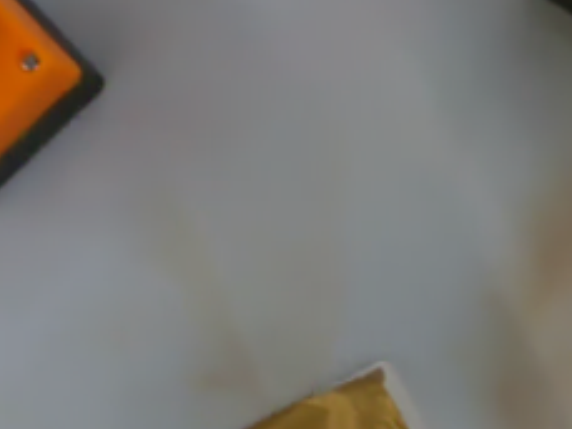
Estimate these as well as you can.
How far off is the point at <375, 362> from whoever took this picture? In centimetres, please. 44.1 centimetres
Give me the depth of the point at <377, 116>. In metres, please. 0.443 metres
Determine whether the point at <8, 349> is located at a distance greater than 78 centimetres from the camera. no
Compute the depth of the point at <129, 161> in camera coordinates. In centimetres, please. 45.3 centimetres
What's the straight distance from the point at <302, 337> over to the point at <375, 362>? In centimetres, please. 3.0 centimetres
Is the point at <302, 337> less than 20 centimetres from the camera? no
